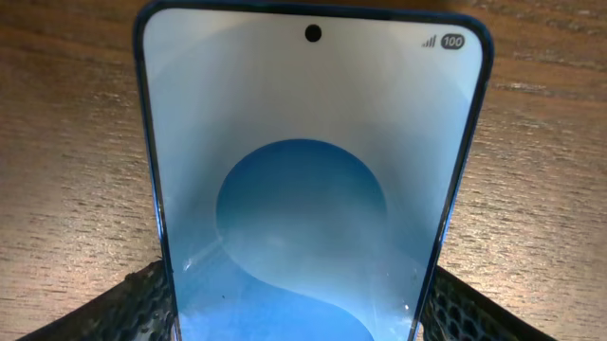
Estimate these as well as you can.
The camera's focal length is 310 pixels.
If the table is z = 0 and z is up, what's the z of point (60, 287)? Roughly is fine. 0mm
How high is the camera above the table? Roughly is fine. 80mm
